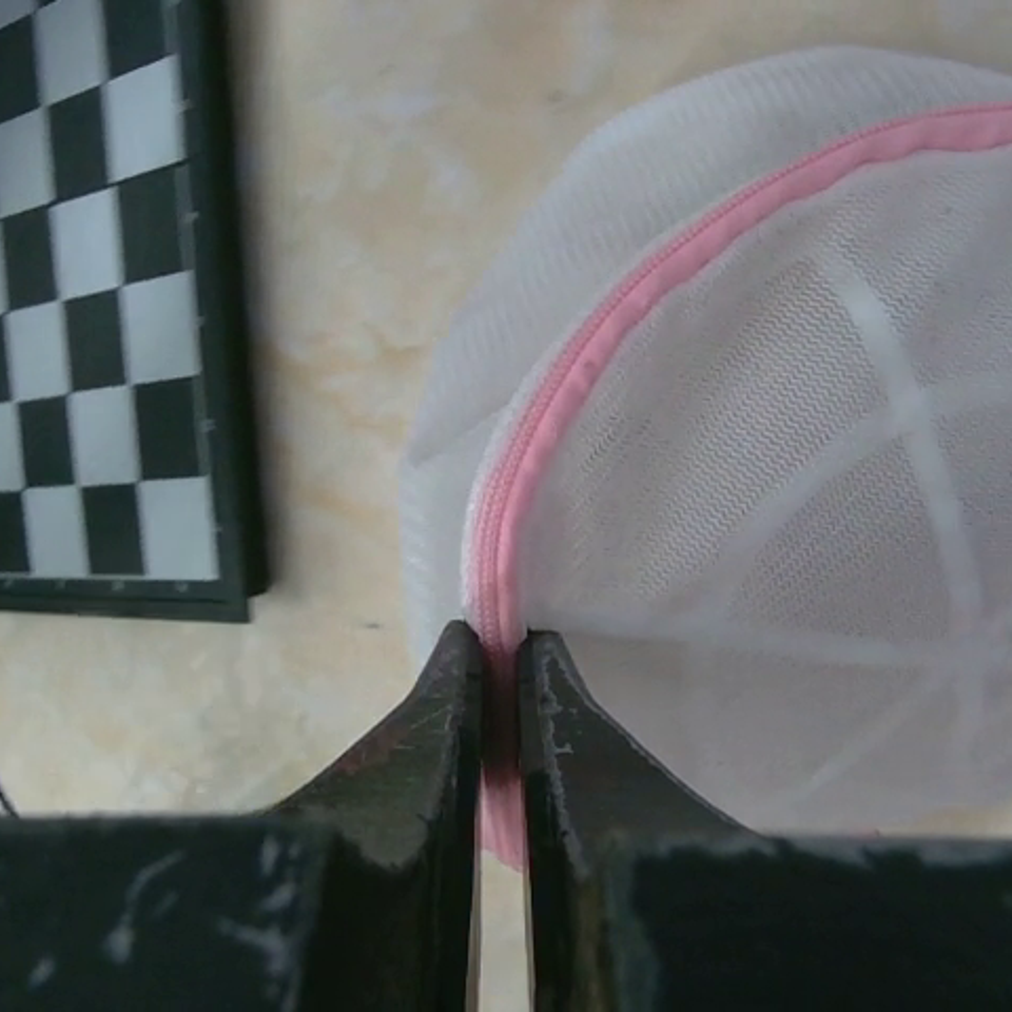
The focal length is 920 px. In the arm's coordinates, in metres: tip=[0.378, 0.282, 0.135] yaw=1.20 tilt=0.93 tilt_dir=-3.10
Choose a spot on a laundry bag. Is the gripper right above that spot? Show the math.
Laundry bag: pixel (884, 433)
Spot straight below the gripper: (716, 572)
Gap right in the picture ~ 0.054 m
Gap up in the picture ~ 0.033 m
Picture right, in the arm's axes = (cos(yaw), sin(yaw)) = (cos(1.20), sin(1.20)) = (0.362, 0.932)
Picture up, in the arm's axes = (-sin(yaw), cos(yaw)) = (-0.932, 0.362)
Move = gap right * picture right + gap up * picture up = 0.054 * (0.362, 0.932) + 0.033 * (-0.932, 0.362) = (-0.011, 0.062) m
Target = tip + move = (0.378, 0.282) + (-0.011, 0.062) = (0.367, 0.344) m
Distance to move = sqrt((-0.011)**2 + 0.062**2) = 0.063 m
Lined up (within 0.02 m)? 0.063 >= 0.02, so no
